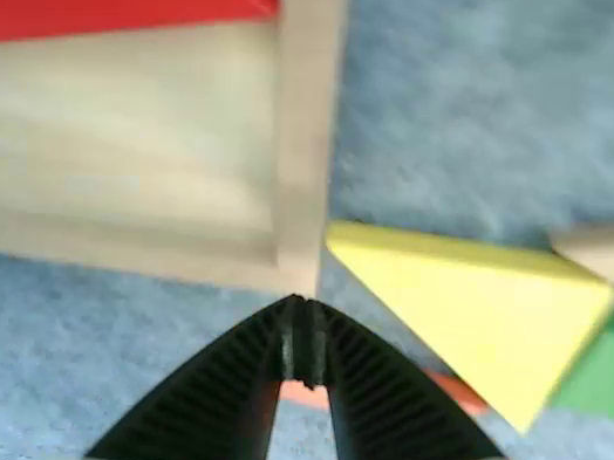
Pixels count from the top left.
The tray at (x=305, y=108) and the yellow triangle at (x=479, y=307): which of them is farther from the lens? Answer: yellow triangle
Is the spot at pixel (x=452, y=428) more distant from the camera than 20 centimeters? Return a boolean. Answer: False
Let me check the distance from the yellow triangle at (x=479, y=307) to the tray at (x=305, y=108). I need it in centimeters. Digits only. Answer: 6.6
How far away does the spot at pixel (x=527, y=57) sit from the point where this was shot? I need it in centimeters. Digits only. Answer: 9.3
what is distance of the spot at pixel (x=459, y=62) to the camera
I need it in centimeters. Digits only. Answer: 9.6
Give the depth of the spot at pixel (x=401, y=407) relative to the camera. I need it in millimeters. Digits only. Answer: 90
